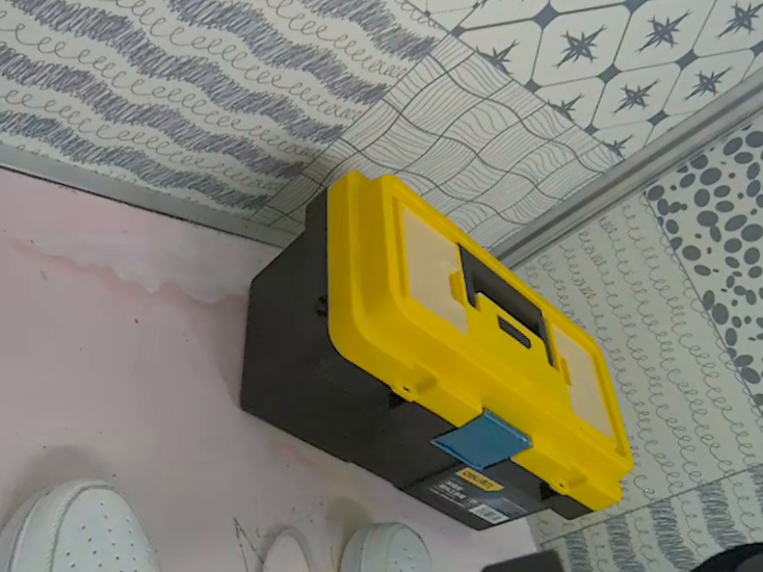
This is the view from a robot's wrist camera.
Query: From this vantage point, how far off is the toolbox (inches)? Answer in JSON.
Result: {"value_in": 20.4}
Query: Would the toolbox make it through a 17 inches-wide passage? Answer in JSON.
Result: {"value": true}
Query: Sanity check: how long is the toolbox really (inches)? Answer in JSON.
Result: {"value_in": 14.7}
